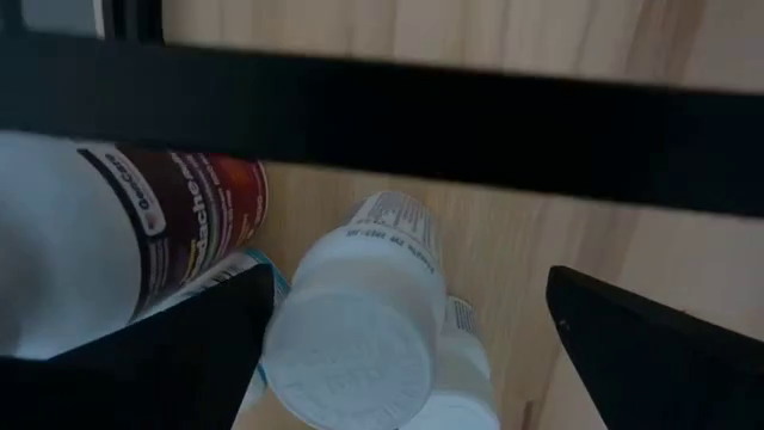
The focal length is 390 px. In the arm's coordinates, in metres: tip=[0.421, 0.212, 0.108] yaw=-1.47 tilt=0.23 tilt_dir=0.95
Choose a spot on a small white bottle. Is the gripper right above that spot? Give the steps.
Small white bottle: pixel (347, 350)
Where the gripper would land: (419, 286)
Gap right in the image ≈ -0.015 m
Gap up in the image ≈ -0.007 m
Image right, in the arm's axes = (cos(yaw), sin(yaw)) = (cos(-1.47), sin(-1.47)) = (0.101, -0.995)
Image up, in the arm's axes = (-sin(yaw), cos(yaw)) = (0.995, 0.101)
Move = gap right × image right + gap up × image up = -0.015 × (0.101, -0.995) + (-0.007) × (0.995, 0.101) = (-0.008, 0.014) m
Target = tip + move = (0.421, 0.212) + (-0.008, 0.014) = (0.413, 0.226) m
Distance to move = √((-0.008)² + 0.014²) = 0.016 m
Lined up (within 0.02 m)? 0.016 < 0.02, so yes
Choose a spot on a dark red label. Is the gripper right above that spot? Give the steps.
Dark red label: pixel (142, 227)
Where the gripper would land: (419, 286)
Gap right in the image ≈ -0.068 m
Gap up in the image ≈ 0.020 m
Image right, in the arm's axes = (cos(yaw), sin(yaw)) = (cos(-1.47), sin(-1.47)) = (0.101, -0.995)
Image up, in the arm's axes = (-sin(yaw), cos(yaw)) = (0.995, 0.101)
Move = gap right × image right + gap up × image up = -0.068 × (0.101, -0.995) + 0.020 × (0.995, 0.101) = (0.013, 0.070) m
Target = tip + move = (0.421, 0.212) + (0.013, 0.070) = (0.434, 0.282) m
Distance to move = √(0.013² + 0.070²) = 0.071 m
Lined up (within 0.02 m)? 0.071 ≥ 0.02, so no
